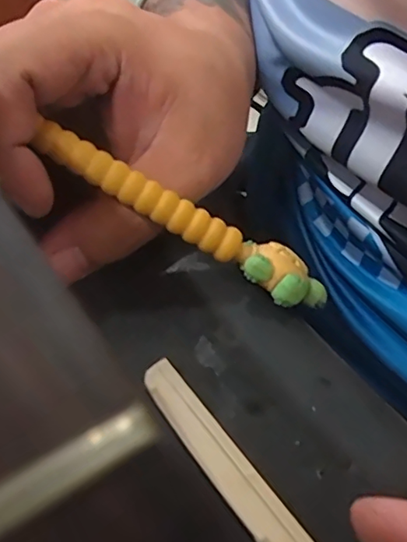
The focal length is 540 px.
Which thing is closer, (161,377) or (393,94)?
(161,377)

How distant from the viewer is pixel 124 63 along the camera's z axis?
15.5 cm

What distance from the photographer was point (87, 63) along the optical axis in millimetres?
146

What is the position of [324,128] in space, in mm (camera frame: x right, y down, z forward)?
(49, -59, 220)

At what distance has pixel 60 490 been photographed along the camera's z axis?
12.9 centimetres

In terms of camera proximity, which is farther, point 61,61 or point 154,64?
point 154,64

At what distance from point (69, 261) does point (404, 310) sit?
17.5 cm

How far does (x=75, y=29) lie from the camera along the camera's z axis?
143 millimetres

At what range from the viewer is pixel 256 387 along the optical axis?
0.15 metres

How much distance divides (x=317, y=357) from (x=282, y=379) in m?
0.01

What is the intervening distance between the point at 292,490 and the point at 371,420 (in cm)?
2.9

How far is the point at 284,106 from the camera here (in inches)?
9.05

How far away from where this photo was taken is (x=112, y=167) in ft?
0.51

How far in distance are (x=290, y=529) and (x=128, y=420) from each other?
46 millimetres

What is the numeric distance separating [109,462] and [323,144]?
0.15 meters

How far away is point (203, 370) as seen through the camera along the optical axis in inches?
6.03

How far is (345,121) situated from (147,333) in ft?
0.39

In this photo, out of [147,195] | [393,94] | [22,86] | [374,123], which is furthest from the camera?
[374,123]

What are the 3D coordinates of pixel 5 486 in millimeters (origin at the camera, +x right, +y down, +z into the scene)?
(-46, 50, 126)

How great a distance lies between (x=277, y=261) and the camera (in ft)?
0.54

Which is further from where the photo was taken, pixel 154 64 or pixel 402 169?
pixel 402 169

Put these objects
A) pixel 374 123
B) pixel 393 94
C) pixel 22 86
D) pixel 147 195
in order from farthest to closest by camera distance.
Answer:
pixel 374 123 > pixel 393 94 > pixel 147 195 > pixel 22 86

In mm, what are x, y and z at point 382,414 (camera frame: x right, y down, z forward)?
(47, 38, 148)
